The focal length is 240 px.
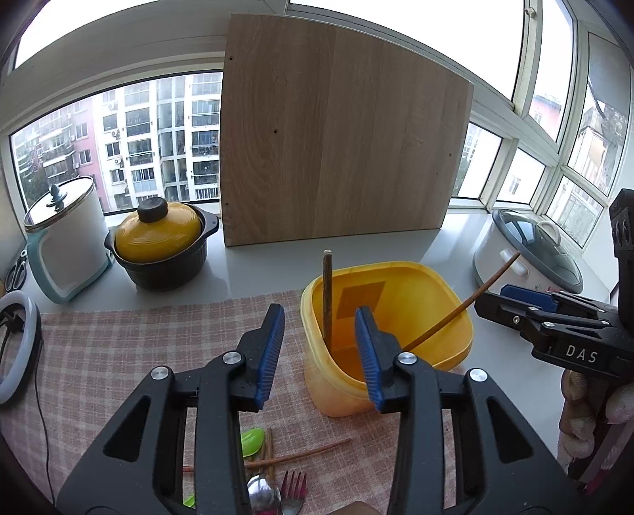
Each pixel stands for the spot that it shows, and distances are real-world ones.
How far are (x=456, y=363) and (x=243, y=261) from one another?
1.174 feet

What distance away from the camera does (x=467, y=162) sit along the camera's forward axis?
0.706 metres

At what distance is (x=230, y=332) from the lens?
297 mm

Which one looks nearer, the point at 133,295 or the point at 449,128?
the point at 133,295

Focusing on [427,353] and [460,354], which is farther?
[427,353]

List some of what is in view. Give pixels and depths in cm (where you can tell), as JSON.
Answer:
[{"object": "metal spoon", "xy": [262, 495]}, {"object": "green spoon", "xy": [253, 440], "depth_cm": 18.9}, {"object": "yellow plastic tub", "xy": [396, 302], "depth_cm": 26.4}, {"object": "white lidded pot", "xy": [67, 233]}, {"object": "white flowered cooker", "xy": [528, 254], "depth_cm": 30.2}, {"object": "pink checked cloth", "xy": [139, 340], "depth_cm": 24.9}]

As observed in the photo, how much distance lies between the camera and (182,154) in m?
0.426

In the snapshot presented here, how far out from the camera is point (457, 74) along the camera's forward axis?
381mm

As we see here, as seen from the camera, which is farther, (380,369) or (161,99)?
(161,99)

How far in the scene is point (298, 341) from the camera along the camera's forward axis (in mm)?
305

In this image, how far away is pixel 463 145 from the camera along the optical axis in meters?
0.497

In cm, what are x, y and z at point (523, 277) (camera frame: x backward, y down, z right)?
(-31.1, 4.8, 35.7)

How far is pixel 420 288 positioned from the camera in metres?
0.243

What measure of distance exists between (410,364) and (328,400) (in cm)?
15.3

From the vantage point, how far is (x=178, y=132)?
15.53 inches

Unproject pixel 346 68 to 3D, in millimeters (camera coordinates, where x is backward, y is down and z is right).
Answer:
(-326, -306, 47)

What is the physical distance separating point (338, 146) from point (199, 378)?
1.350 ft

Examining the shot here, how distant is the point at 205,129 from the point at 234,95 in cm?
15.5
